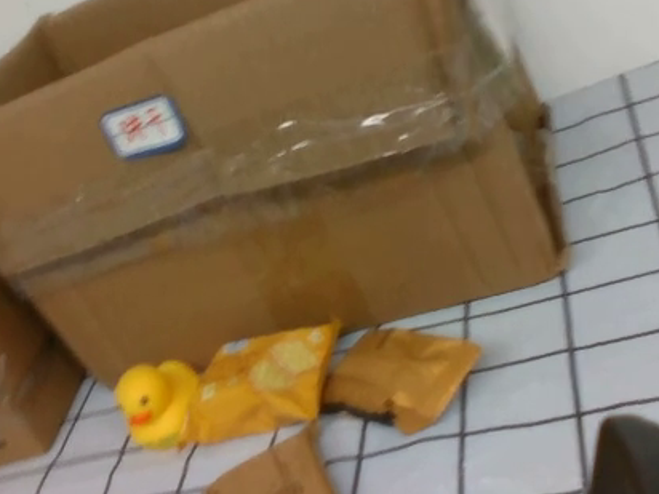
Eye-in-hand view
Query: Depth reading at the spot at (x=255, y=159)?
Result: about 16.7 inches
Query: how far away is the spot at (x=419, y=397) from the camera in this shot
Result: about 16.2 inches
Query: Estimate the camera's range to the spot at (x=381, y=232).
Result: about 17.8 inches
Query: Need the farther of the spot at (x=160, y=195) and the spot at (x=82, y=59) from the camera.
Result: the spot at (x=82, y=59)
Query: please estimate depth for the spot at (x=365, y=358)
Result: about 17.2 inches
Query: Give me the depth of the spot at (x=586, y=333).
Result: about 16.8 inches
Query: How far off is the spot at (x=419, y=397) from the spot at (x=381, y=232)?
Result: about 3.2 inches
